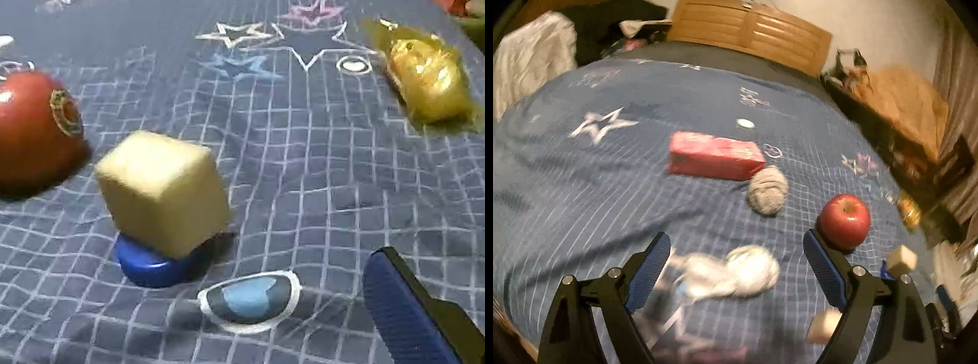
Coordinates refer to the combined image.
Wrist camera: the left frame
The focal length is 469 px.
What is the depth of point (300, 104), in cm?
31.0
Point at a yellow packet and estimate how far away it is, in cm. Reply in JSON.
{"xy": [425, 71], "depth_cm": 27.3}
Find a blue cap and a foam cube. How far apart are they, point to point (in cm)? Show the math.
Blue cap: at (159, 267), depth: about 19.3 cm
Foam cube: at (163, 195), depth: about 18.0 cm
Gap in the image plane: about 3.4 cm
Depth gap = 19.3 - 18.0 = 1.3 cm
Total distance = sqrt(gap in the image plane^2 + depth gap^2) = sqrt(3.4^2 + 1.3^2) = 3.6 cm
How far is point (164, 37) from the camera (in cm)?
47.2
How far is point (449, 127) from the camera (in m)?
0.264
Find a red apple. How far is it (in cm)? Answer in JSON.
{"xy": [22, 129], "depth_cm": 25.8}
